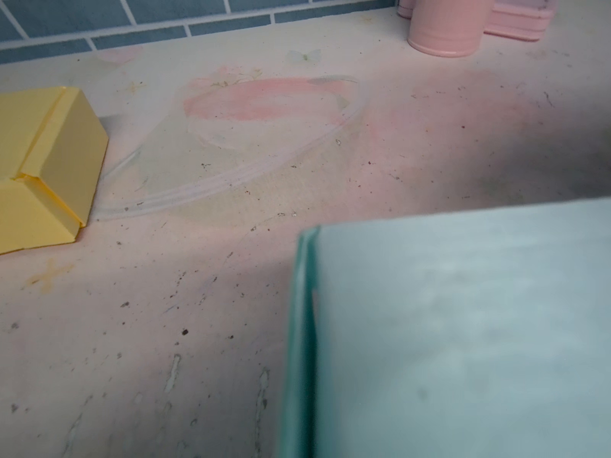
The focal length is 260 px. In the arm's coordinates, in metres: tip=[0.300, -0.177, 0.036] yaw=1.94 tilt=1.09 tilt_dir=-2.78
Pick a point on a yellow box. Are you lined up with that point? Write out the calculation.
Yellow box: pixel (40, 132)
Spot straight below the gripper: (328, 410)
Gap right in the image: about -0.182 m
Gap up in the image: about 0.140 m
Image right, in the arm's axes = (cos(yaw), sin(yaw)) = (cos(1.94), sin(1.94)) = (-0.361, 0.933)
Image up, in the arm's axes = (-sin(yaw), cos(yaw)) = (-0.933, -0.361)
Move = gap right * image right + gap up * image up = -0.182 * (-0.361, 0.933) + 0.140 * (-0.933, -0.361) = (-0.065, -0.220) m
Target = tip + move = (0.300, -0.177) + (-0.065, -0.220) = (0.235, -0.397) m
Distance to move = sqrt((-0.065)^2 + (-0.220)^2) = 0.229 m
Lined up (within 0.02 m)? 0.229 >= 0.02, so no
